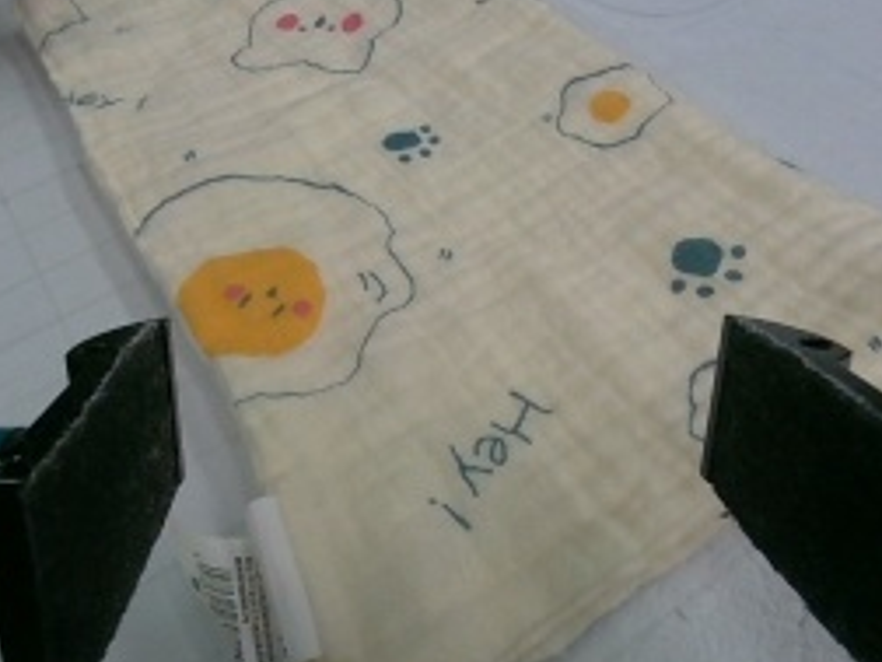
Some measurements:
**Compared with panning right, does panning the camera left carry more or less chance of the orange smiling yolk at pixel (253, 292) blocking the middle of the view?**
more

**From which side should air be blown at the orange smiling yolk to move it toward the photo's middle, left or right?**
left

